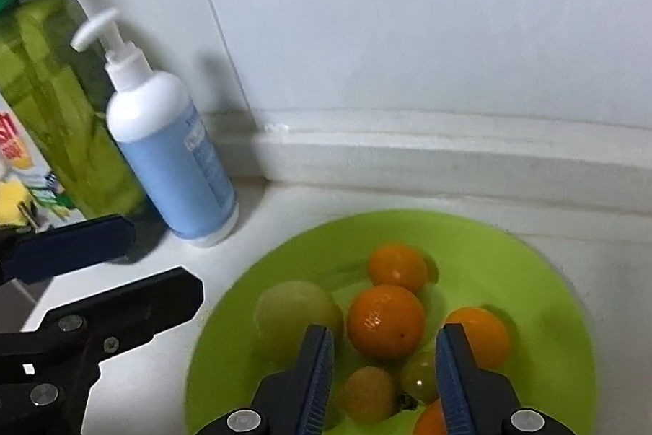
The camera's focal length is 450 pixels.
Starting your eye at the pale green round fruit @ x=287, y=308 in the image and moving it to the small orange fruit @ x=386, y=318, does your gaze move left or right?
right
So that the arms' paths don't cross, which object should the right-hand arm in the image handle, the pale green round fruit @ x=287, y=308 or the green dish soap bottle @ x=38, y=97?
the pale green round fruit
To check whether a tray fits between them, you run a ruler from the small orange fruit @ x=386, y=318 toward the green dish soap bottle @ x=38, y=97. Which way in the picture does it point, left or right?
left
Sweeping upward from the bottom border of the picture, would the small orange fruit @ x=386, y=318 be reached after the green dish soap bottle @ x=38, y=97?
no
